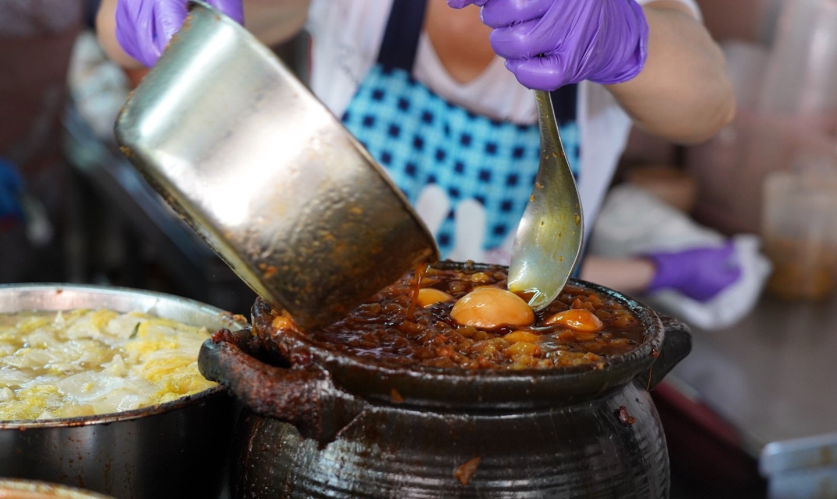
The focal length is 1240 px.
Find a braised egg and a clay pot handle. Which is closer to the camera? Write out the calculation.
Braised egg: pixel (492, 309), depth ≈ 80.2 cm
Clay pot handle: pixel (278, 388), depth ≈ 71.3 cm
Comparison: 71.3 < 80.2
Answer: clay pot handle
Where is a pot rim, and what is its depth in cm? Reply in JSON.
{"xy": [488, 381], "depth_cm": 68.9}
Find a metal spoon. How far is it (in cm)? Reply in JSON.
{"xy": [548, 219], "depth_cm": 92.1}
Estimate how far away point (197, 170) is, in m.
0.69
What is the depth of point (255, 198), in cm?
68.3
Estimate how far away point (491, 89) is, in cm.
137.9
